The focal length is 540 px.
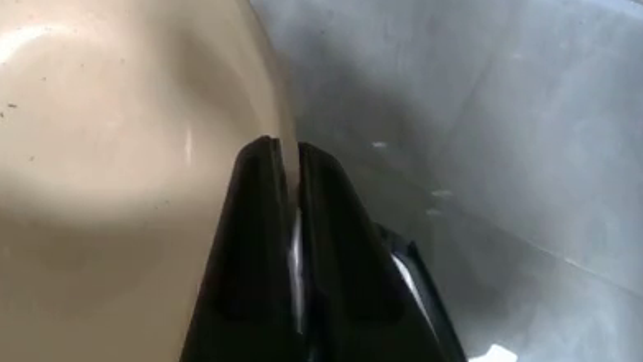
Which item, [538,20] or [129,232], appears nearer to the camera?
[129,232]

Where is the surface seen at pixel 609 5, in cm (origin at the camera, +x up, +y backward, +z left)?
(17.8, -58.7, -28.8)

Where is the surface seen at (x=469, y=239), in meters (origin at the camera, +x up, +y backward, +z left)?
(-0.067, -0.658, -0.169)

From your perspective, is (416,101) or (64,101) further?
(416,101)

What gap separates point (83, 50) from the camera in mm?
172

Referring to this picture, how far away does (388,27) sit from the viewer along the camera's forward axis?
2.072 feet

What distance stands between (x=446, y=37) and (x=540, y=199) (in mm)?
209

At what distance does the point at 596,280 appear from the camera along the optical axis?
64.7cm

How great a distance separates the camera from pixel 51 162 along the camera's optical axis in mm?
181

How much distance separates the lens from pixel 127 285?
0.17 metres

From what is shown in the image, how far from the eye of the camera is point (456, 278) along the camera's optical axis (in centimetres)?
67.3

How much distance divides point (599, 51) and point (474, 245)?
244 mm

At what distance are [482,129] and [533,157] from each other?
62 millimetres

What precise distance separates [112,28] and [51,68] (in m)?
0.03

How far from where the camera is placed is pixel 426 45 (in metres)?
0.63

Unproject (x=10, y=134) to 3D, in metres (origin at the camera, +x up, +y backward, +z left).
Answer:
(0.017, -0.179, 0.110)

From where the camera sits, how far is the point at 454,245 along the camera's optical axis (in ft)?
2.18

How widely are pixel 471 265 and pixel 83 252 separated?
0.55 m

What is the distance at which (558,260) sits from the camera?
0.65 m

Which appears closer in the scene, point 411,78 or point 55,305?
point 55,305

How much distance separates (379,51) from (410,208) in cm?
18.7
